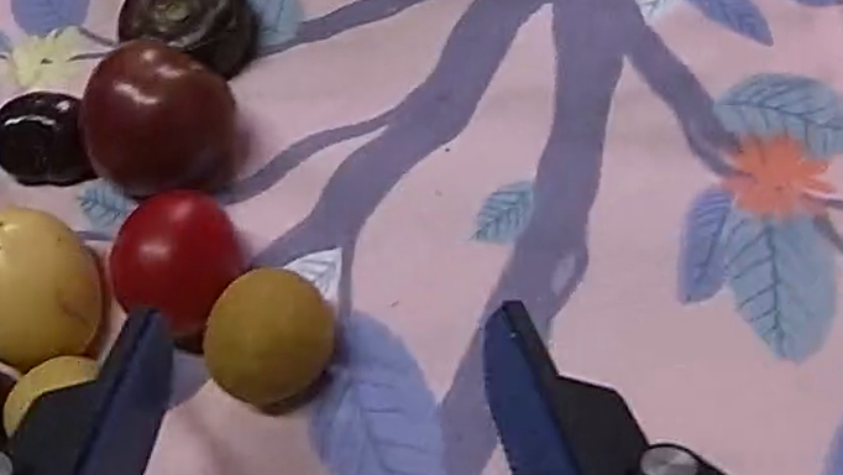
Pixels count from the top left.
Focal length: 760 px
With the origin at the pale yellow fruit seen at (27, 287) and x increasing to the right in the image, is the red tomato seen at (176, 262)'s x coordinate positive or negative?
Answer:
positive
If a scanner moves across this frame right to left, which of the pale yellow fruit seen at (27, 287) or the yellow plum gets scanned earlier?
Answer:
the yellow plum
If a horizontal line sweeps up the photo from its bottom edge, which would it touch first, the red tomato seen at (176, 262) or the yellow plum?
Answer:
the yellow plum
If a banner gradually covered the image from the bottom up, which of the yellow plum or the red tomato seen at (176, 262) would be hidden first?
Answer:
the yellow plum
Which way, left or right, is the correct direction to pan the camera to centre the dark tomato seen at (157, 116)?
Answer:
left
